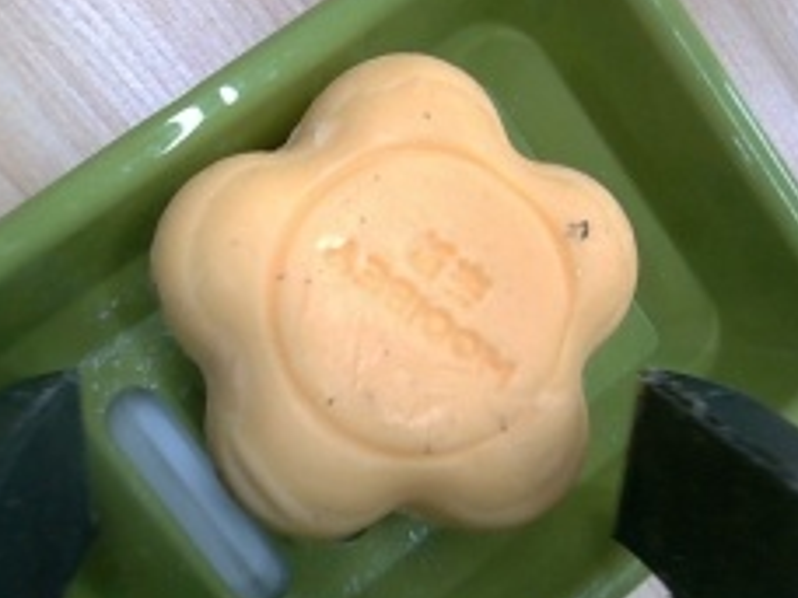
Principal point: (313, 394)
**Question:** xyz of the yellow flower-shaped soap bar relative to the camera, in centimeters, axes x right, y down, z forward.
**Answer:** (0.8, -1.3, 7.6)

